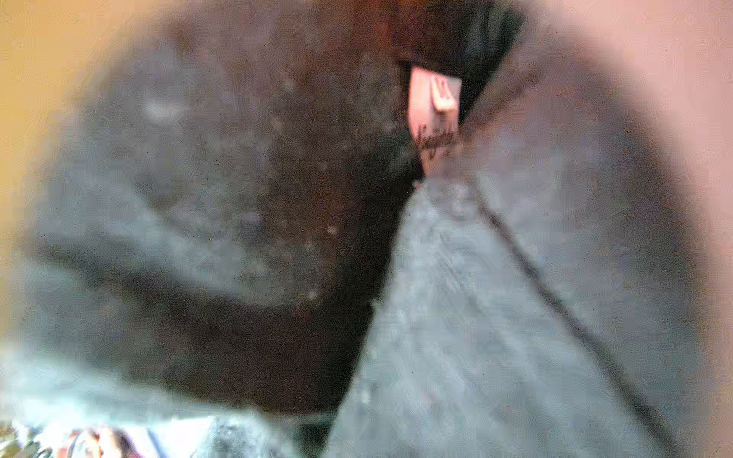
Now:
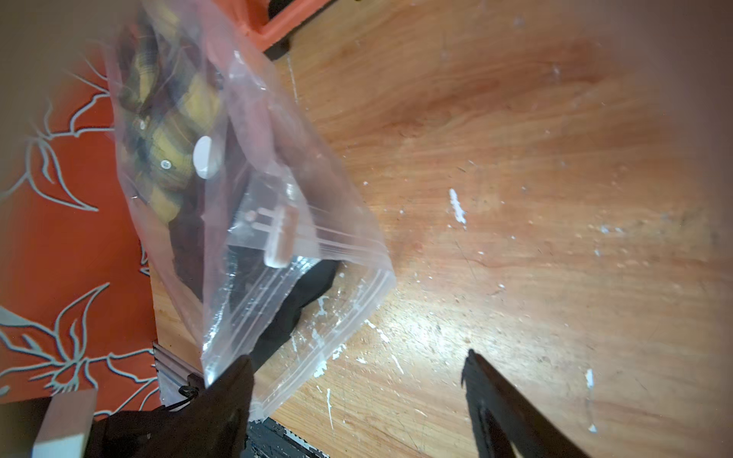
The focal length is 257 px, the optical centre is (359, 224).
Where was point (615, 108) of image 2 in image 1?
out of view
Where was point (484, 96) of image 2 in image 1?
out of view
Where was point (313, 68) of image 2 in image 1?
out of view
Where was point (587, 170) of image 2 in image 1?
out of view
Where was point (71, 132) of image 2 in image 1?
out of view
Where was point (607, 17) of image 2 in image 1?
out of view
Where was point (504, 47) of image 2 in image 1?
out of view
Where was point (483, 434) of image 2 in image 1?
on the gripper
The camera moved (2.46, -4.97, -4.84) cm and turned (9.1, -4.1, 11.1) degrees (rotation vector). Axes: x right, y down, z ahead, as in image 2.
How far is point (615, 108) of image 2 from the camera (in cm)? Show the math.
Match in image 1: out of view, so can't triangulate
Depth by eye ≈ 15.6 cm
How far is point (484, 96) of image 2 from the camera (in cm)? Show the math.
Match in image 1: out of view, so can't triangulate
Depth by eye ≈ 19.4 cm
